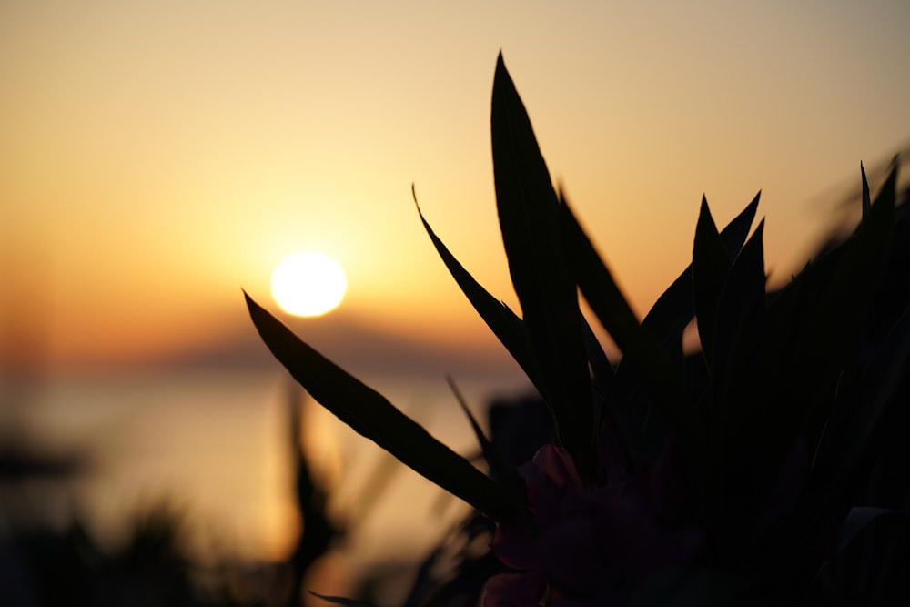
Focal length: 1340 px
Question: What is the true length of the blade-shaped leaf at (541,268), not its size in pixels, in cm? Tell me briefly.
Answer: Roughly 13.0 centimetres.

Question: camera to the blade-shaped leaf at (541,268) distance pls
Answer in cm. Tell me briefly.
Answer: Estimated at 41.3 centimetres.

